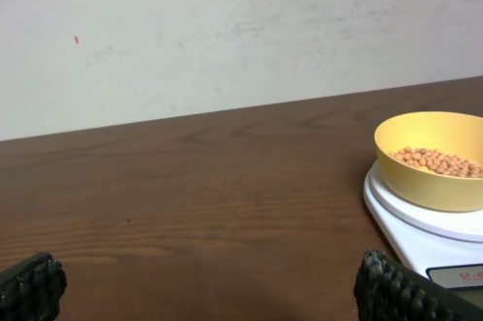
From the jaws, how far left or right is the scale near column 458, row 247?
A) left: 19.7 cm B) right: 19.7 cm
Answer:
B) right: 19.7 cm
10 cm forward along the gripper axis — would that still leave it short of the pale yellow bowl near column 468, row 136?
A) No B) Yes
Answer:
B) Yes
What side-to-side motion aligns the claw with the pale yellow bowl?
A) left: 25.9 cm B) right: 25.9 cm
Answer:
B) right: 25.9 cm
Along the approach vector, what's the offset from the TCP to the scale?
A) 6.2 cm B) 1.6 cm C) 12.3 cm D) 3.1 cm
Answer:
C) 12.3 cm
